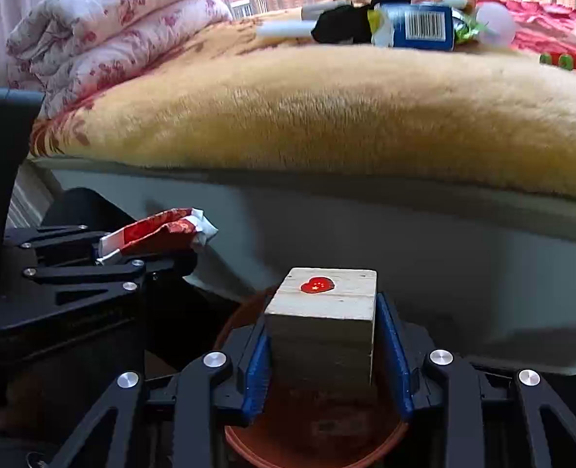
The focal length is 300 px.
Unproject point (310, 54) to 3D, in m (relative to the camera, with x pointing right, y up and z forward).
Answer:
(0.015, 0.150, 0.219)

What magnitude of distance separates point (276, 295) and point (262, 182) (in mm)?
177

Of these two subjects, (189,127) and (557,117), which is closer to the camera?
(557,117)

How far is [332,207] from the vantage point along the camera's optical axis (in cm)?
25.2

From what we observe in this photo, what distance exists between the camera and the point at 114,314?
0.351 feet

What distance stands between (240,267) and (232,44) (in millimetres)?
383

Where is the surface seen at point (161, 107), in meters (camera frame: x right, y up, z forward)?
(-0.125, 0.119, 0.252)

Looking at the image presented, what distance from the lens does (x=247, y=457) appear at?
0.242 meters

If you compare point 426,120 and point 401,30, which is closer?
point 426,120

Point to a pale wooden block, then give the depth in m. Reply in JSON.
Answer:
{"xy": [322, 325], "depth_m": 0.093}

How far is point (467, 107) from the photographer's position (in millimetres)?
131

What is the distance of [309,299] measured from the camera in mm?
103

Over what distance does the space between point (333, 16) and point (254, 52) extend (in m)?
0.117

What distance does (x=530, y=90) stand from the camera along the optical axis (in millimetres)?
118

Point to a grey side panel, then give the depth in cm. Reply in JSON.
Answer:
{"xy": [473, 243], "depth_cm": 20.6}

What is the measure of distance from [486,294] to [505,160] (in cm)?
17.5

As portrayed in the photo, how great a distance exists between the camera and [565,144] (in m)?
0.104

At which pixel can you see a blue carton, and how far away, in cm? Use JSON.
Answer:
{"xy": [420, 26], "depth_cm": 21.2}

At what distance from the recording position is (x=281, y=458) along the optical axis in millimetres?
269

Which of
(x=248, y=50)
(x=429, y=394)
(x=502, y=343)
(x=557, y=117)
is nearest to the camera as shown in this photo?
(x=429, y=394)
